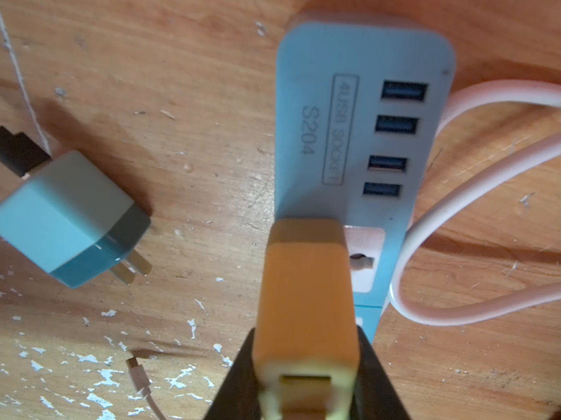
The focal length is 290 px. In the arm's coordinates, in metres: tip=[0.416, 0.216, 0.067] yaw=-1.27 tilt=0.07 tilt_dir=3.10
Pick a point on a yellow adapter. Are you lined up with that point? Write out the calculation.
Yellow adapter: at (305, 346)
Where the gripper would land: (308, 342)
Gap right in the image ≈ 0.000 m
Gap up in the image ≈ 0.022 m
Image right, in the arm's axes = (cos(yaw), sin(yaw)) = (cos(-1.27), sin(-1.27)) = (0.296, -0.955)
Image up, in the arm's axes = (-sin(yaw), cos(yaw)) = (0.955, 0.296)
Move = gap right × image right + gap up × image up = 0.000 × (0.296, -0.955) + 0.022 × (0.955, 0.296) = (0.021, 0.007) m
Target = tip + move = (0.416, 0.216) + (0.021, 0.007) = (0.437, 0.223) m
Length of the move = √(0.021² + 0.007²) = 0.022 m
Lined up (within 0.02 m)? 0.022 ≥ 0.02, so no
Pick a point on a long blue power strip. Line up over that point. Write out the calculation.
Long blue power strip: at (365, 72)
Where the gripper would land: (308, 342)
Gap right in the image ≈ 0.015 m
Gap up in the image ≈ 0.075 m
Image right, in the arm's axes = (cos(yaw), sin(yaw)) = (cos(-1.27), sin(-1.27)) = (0.296, -0.955)
Image up, in the arm's axes = (-sin(yaw), cos(yaw)) = (0.955, 0.296)
Move = gap right × image right + gap up × image up = 0.015 × (0.296, -0.955) + 0.075 × (0.955, 0.296) = (0.076, 0.008) m
Target = tip + move = (0.416, 0.216) + (0.076, 0.008) = (0.492, 0.224) m
Length of the move = √(0.076² + 0.008²) = 0.076 m
Already lined up (within 0.02 m)? 0.076 ≥ 0.02, so no
